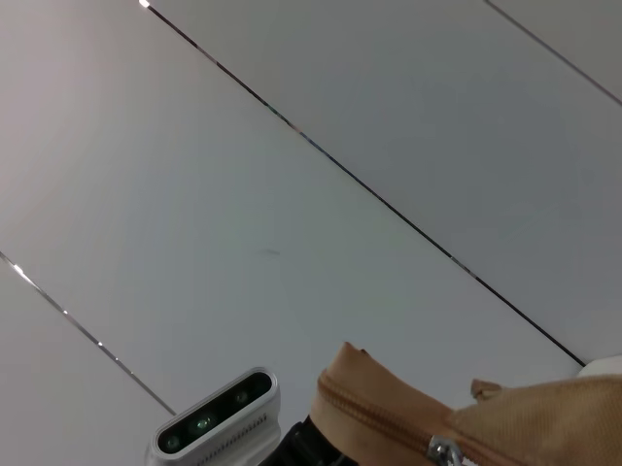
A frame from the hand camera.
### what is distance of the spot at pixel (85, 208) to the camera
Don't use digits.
Seven hundred ninety-three millimetres.

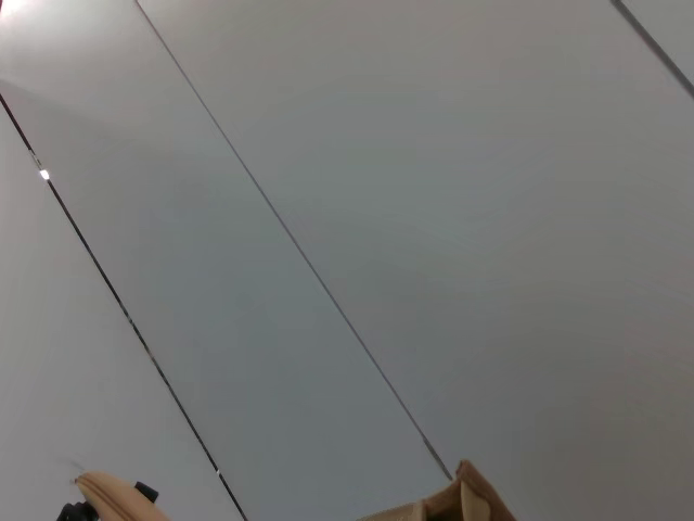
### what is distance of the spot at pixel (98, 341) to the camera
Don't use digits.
Nine hundred fifty-nine millimetres.

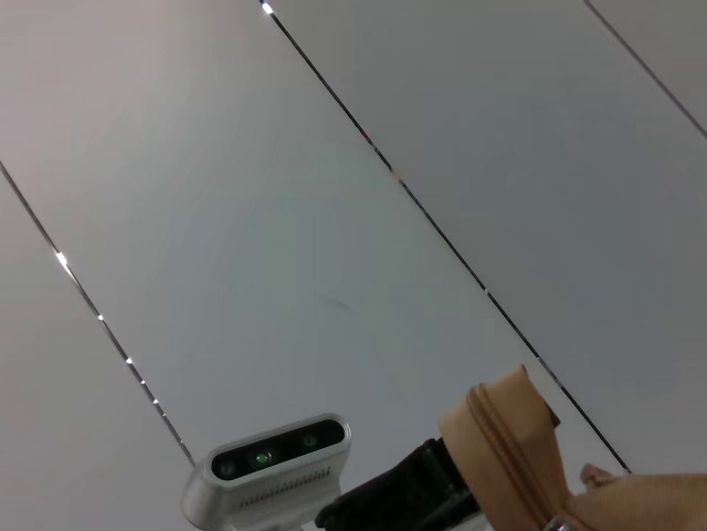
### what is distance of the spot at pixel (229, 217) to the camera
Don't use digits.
Eight hundred seventeen millimetres.

